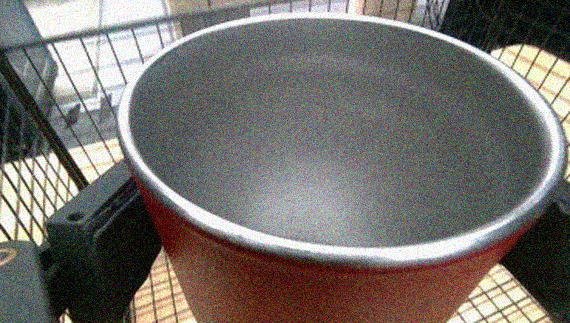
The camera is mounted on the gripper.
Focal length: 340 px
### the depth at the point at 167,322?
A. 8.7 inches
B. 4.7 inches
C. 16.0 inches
A

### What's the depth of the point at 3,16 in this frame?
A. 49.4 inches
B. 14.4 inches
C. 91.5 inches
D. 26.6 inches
A

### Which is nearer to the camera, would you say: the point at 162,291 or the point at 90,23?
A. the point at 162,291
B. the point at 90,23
A

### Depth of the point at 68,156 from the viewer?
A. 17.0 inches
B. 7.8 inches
B

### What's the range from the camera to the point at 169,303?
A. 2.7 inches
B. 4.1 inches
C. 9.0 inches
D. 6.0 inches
C

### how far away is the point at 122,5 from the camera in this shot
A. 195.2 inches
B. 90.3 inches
B

